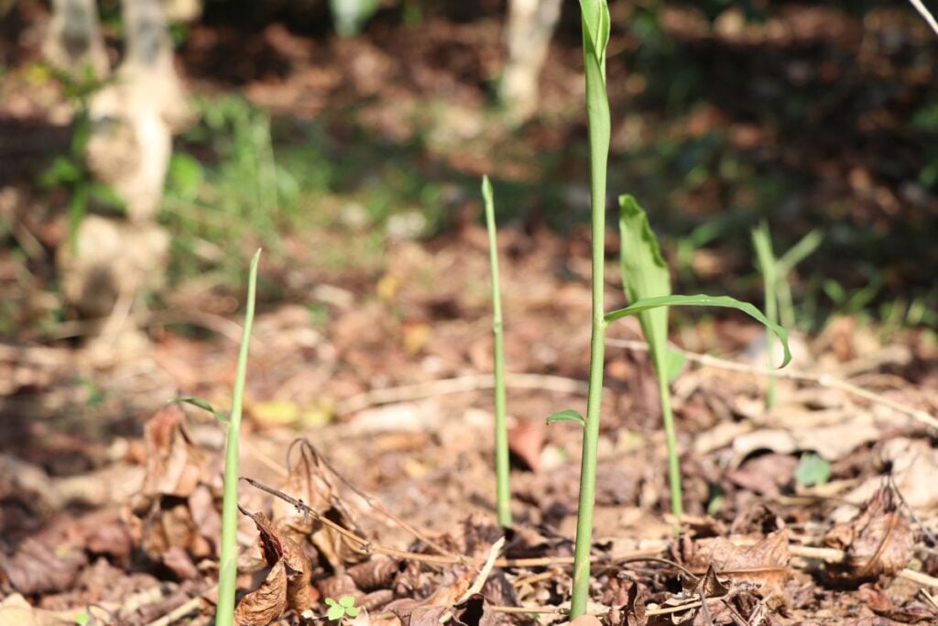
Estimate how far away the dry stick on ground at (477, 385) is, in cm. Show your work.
Edges: (340, 402), (585, 382)
Actual span ≈ 25.1 cm
Span in pixels = √((585 - 340)² + (402 - 382)²) = 246 px
Focal length ≈ 3170 px
Depth = focal length · actual span / span in pixels = 3170 · 25.1 / 246 = 323.4 cm
